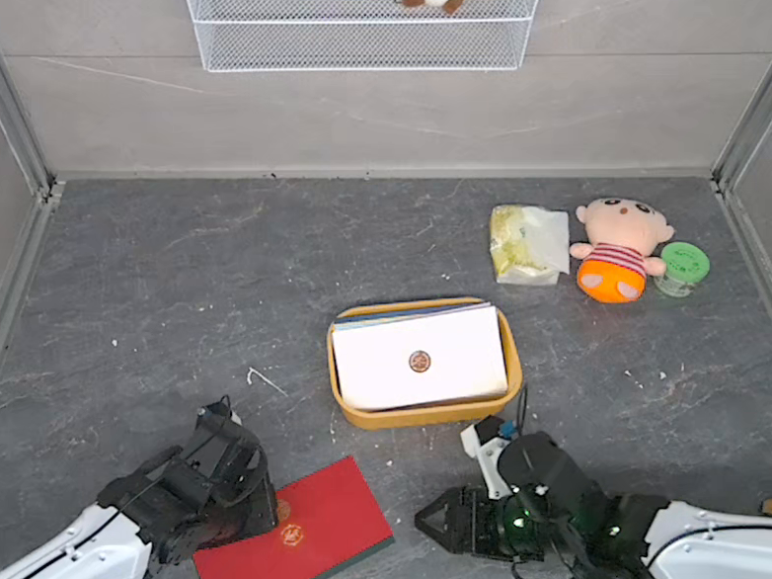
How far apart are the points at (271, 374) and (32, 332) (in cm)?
36.0
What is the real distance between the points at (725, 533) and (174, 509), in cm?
45.1
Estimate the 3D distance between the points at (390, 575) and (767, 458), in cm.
50.5
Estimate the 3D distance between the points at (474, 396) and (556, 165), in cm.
50.3
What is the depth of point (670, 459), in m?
0.91
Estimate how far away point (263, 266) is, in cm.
111.7
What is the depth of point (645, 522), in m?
0.62
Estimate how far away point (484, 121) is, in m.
1.17
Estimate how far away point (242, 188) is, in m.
1.22
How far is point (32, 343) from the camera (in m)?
1.03
